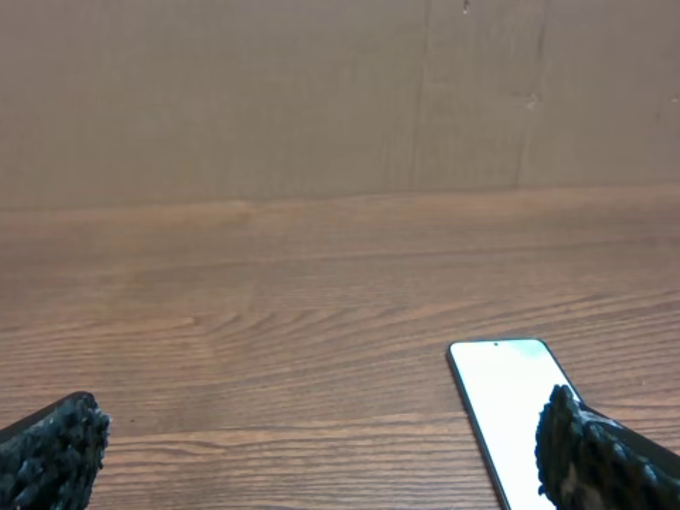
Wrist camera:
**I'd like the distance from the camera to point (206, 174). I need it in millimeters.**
602 millimeters.

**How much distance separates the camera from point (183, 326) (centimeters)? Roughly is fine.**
39 centimeters.

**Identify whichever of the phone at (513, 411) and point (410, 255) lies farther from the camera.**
Point (410, 255).

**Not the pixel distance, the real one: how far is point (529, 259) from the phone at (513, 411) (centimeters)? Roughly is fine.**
22 centimeters.

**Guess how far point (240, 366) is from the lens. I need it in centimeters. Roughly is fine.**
35 centimeters.

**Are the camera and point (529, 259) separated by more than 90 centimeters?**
No.

